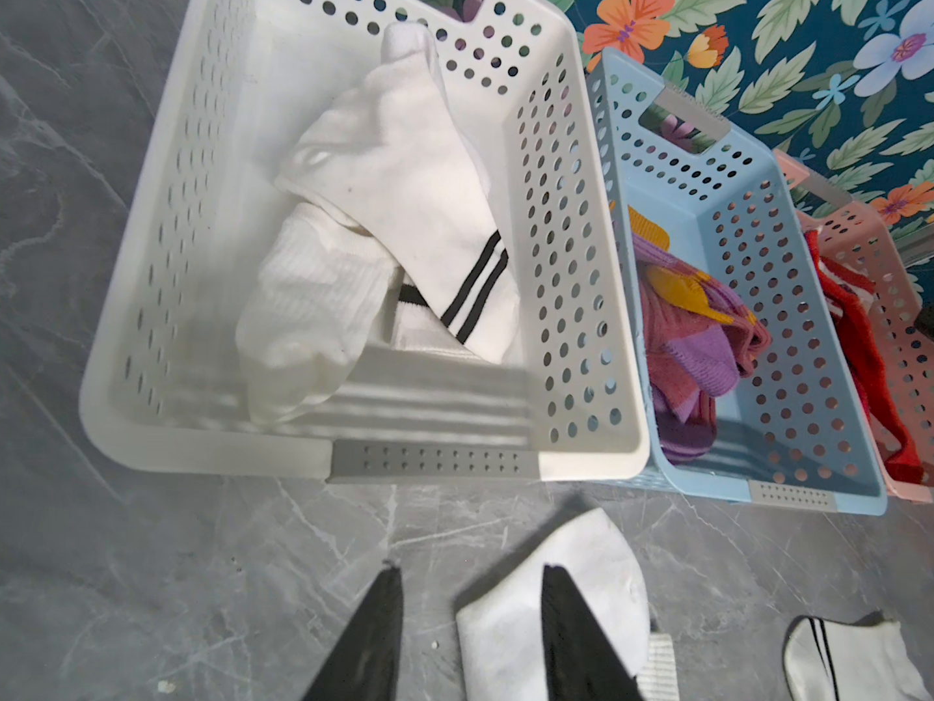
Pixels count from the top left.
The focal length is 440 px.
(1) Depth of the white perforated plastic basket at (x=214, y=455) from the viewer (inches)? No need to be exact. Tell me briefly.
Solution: Around 5 in.
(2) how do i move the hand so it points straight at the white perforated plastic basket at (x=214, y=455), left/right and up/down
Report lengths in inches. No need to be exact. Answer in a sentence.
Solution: Move 3 in left and 0 in up to align with the white perforated plastic basket at (x=214, y=455).
